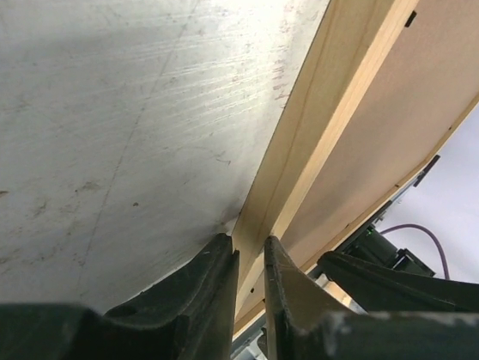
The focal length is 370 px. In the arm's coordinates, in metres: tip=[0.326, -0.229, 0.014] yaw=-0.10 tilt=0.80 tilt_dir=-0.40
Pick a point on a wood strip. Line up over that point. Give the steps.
Wood strip: pixel (366, 14)
Going straight down, the gripper lands at: (245, 240)
Gap right in the picture: about 0.042 m
Gap up in the picture: about 0.081 m
Picture right, in the arm's axes = (cos(yaw), sin(yaw)) = (cos(-0.10), sin(-0.10)) = (0.995, -0.100)
Picture up, in the arm's axes = (-sin(yaw), cos(yaw)) = (0.100, 0.995)
Move = gap right * picture right + gap up * picture up = 0.042 * (0.995, -0.100) + 0.081 * (0.100, 0.995) = (0.050, 0.076) m
New position = tip + move = (0.326, -0.229) + (0.050, 0.076) = (0.376, -0.153) m
Distance to move = sqrt(0.050^2 + 0.076^2) = 0.091 m
Lined up already (within 0.02 m)? 0.091 >= 0.02, so no
